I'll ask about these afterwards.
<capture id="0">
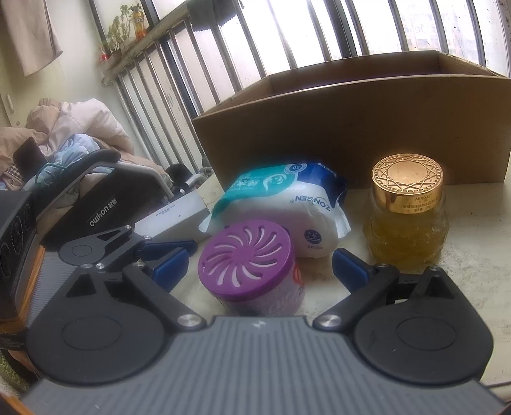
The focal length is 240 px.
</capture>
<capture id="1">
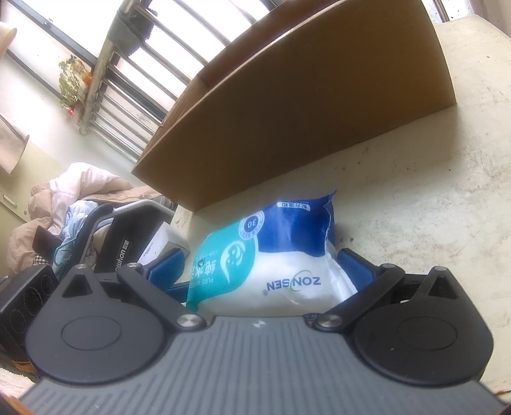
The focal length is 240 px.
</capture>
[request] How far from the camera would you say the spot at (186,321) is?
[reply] 5.9 cm.
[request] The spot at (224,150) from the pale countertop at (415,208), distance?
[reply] 19.2 cm.
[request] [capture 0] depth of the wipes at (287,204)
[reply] 18.5 cm.
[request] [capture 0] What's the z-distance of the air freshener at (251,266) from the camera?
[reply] 15.0 cm.
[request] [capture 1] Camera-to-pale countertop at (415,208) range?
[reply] 14.3 cm.
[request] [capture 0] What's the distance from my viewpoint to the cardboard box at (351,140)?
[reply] 24.2 cm.
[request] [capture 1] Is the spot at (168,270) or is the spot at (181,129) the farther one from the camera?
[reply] The spot at (181,129).
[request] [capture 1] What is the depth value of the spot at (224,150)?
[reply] 25.2 cm.
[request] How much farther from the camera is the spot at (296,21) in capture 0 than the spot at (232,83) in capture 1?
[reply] 47.7 cm.
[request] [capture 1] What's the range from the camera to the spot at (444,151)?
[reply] 14.0 cm.
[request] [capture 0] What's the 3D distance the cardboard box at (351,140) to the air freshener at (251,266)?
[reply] 17.6 cm.
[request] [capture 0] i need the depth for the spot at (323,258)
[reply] 20.1 cm.
